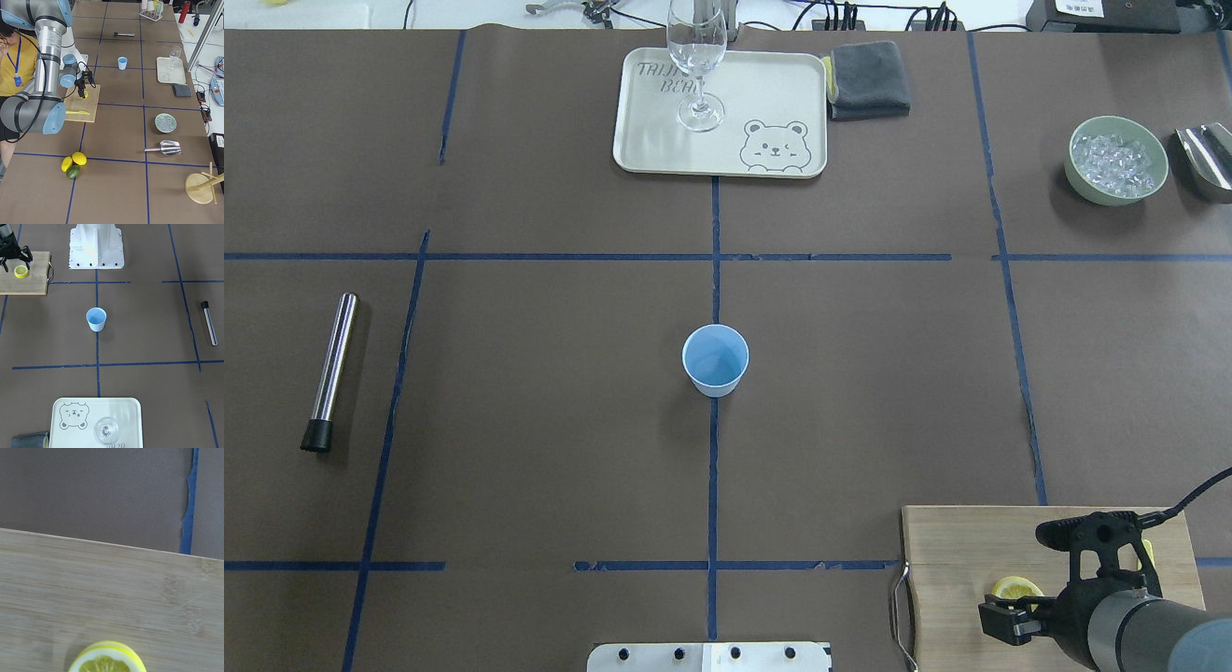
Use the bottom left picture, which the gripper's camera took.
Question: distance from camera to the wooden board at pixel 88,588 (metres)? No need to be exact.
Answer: About 0.18 metres.

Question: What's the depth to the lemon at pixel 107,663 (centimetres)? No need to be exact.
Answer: About 16 centimetres.

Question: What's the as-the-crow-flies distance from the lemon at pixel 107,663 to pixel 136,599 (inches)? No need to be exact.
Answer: About 2 inches.

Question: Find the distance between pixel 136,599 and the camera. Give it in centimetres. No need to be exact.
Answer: About 18 centimetres.

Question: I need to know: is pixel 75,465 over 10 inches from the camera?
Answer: Nope.

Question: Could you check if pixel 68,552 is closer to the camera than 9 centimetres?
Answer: Nope.

